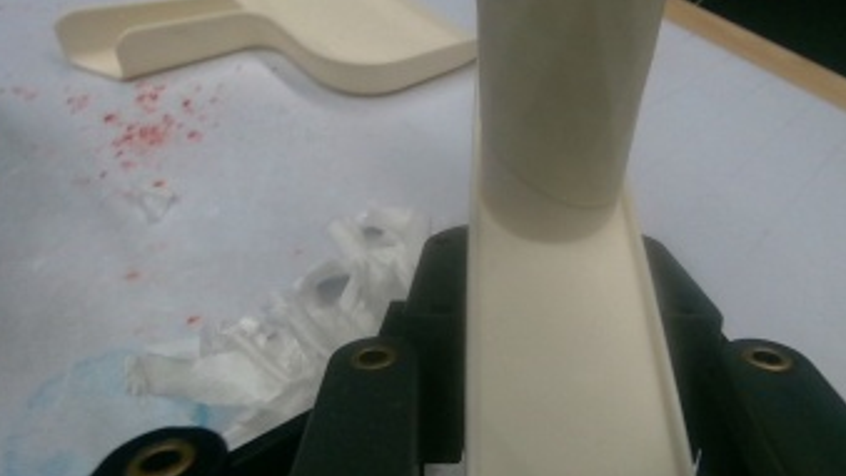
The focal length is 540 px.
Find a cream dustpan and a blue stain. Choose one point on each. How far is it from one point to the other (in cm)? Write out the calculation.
Cream dustpan: pixel (310, 8), depth ≈ 31.8 cm
Blue stain: pixel (83, 417), depth ≈ 15.0 cm
Gap in the image plane ≈ 19.1 cm
Depth gap = 31.8 - 15.0 = 16.8 cm
Distance = √(gap in the image plane² + depth gap²) = √(19.1² + 16.8²) = 25.4 cm
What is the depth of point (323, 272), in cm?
19.5
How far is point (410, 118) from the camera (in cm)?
26.4
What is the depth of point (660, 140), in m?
0.283
